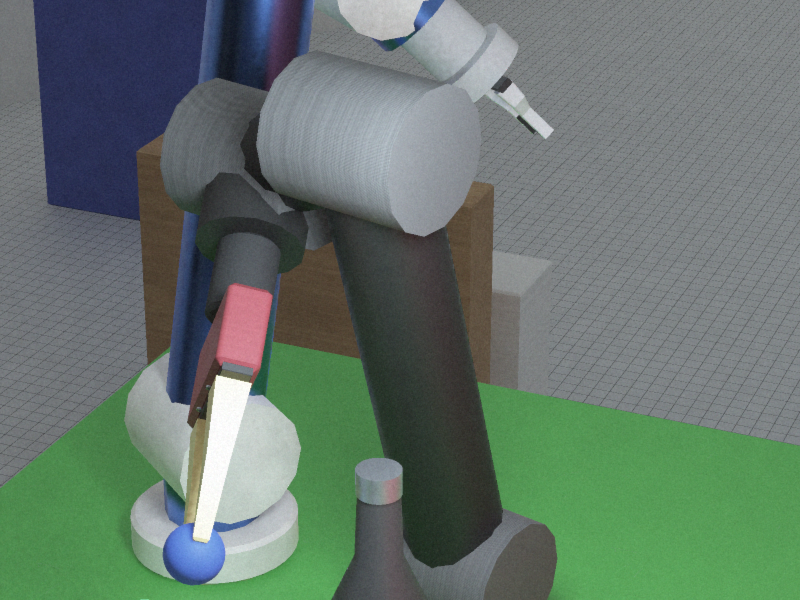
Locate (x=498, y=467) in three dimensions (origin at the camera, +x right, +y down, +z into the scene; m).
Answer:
(0.090, 0.153, 1.968)

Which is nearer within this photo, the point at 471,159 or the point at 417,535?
the point at 471,159

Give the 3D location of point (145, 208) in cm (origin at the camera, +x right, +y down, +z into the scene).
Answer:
(-36.6, -13.2, 309.6)

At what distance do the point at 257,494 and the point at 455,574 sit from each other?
251 mm

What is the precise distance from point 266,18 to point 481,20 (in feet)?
11.686

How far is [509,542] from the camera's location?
1583 millimetres

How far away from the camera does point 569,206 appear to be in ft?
13.461

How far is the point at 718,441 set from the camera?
79.28 inches

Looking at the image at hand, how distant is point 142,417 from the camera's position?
5.886 feet

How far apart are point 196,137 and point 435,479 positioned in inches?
11.67

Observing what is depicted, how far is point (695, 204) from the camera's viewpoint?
411.4 centimetres

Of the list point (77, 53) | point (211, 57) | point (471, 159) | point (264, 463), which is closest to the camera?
point (471, 159)

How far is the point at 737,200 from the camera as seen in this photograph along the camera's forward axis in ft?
13.558

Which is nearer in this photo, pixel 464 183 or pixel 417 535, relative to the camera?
pixel 464 183

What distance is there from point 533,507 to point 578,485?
0.058 m

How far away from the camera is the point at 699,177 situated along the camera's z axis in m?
4.240

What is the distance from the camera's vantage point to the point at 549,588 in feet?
5.420

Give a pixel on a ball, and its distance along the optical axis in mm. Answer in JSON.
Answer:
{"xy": [193, 556], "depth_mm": 1351}
